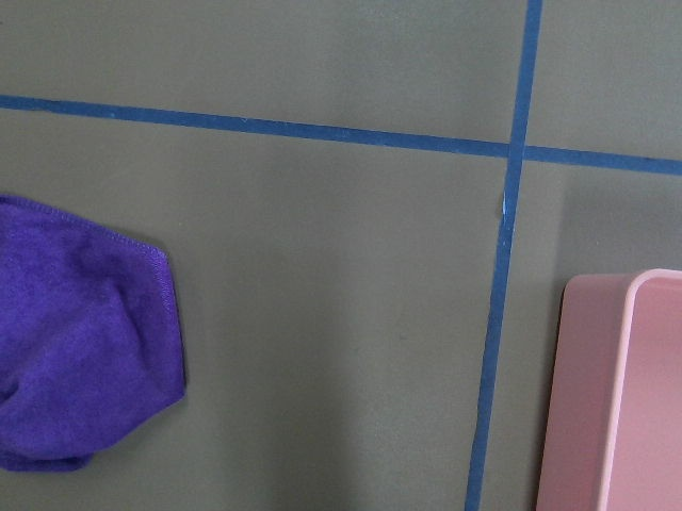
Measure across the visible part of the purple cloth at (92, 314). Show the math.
Real span ≈ 16.0 cm
Edges: (92, 223), (92, 454)
Span in the image = 454 - 223 = 231 px
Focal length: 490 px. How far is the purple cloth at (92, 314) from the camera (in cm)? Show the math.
Depth = focal length × real span / span in the image = 490 × 16.0 / 231 = 33.9 cm
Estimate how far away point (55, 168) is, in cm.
36.5
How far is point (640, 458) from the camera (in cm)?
33.6
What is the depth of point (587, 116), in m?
0.339
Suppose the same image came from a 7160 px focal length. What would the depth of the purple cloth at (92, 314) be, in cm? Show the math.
Depth = focal length × real span / span in the image = 7160 × 16.0 / 231 = 495.9 cm
